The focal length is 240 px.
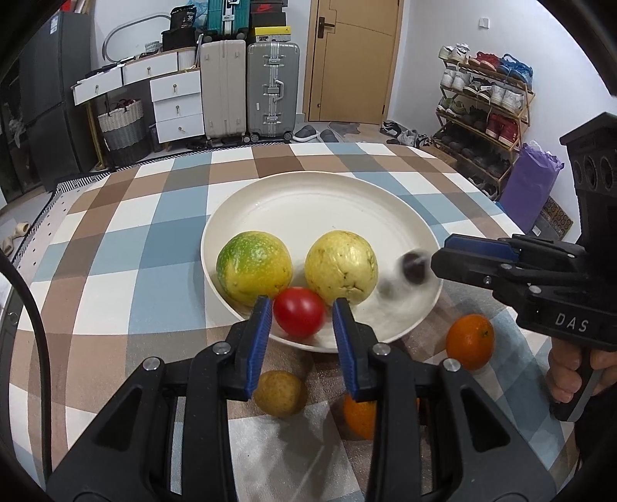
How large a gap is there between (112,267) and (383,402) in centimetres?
27.5

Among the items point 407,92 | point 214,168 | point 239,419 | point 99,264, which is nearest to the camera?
point 239,419

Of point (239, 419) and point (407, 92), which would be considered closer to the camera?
point (239, 419)

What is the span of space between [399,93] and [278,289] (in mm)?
2949

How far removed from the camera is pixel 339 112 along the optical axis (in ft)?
7.673

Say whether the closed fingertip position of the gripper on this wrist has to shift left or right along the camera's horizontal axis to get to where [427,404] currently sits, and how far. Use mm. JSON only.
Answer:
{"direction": "right", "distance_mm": 43}

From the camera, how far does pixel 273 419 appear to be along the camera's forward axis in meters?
0.125

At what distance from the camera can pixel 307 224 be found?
258 millimetres

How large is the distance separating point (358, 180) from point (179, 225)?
22.7 cm

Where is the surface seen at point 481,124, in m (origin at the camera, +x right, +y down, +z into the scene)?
(1.320, -0.873, 1.212)

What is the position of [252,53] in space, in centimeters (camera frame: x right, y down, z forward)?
(-34.5, -128.4, 121.0)

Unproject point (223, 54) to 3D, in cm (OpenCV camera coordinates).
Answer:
(-54.6, -129.7, 118.6)

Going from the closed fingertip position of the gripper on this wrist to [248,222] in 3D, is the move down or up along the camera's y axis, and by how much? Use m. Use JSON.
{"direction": "up", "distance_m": 0.057}

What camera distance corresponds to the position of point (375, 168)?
1.296ft

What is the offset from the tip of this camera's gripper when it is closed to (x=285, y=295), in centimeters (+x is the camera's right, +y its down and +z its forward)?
(-1.1, 0.0, 2.6)

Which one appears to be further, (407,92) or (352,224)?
(407,92)

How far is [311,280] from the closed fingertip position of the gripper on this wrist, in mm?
38

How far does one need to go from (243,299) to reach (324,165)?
29.5cm

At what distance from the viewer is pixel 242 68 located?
1.313 m

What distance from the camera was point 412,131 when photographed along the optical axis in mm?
2046

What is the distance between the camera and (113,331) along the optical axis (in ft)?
0.491

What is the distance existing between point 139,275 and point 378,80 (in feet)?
9.343

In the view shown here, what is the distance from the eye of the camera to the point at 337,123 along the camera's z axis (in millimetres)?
2409

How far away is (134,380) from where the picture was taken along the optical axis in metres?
0.052

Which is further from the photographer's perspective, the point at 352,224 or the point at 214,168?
the point at 214,168

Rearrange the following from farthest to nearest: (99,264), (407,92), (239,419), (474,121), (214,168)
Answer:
(407,92) → (474,121) → (214,168) → (99,264) → (239,419)

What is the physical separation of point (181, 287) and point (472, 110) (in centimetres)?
210.4
